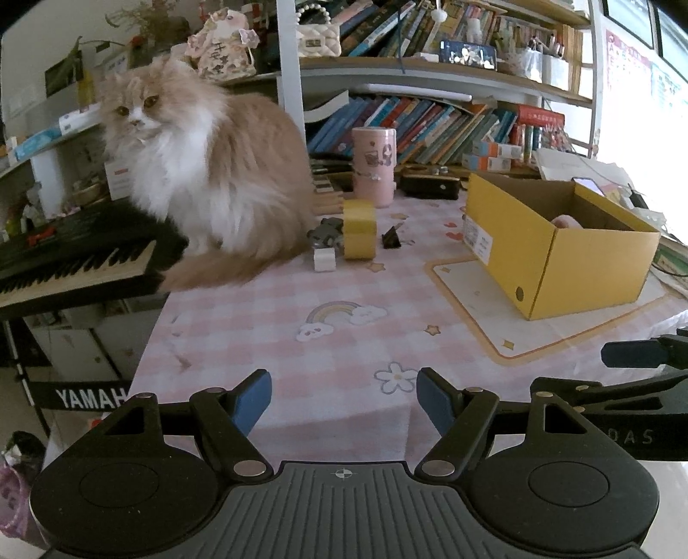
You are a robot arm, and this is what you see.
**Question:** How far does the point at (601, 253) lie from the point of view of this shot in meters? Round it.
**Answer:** 0.29

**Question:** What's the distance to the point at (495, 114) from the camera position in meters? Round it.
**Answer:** 0.81

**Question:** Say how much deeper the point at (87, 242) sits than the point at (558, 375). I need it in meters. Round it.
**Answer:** 0.28

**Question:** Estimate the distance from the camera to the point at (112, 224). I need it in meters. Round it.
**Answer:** 0.60

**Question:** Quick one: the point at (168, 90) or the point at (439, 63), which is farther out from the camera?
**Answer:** point at (439, 63)

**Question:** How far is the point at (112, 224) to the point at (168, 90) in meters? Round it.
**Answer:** 0.45

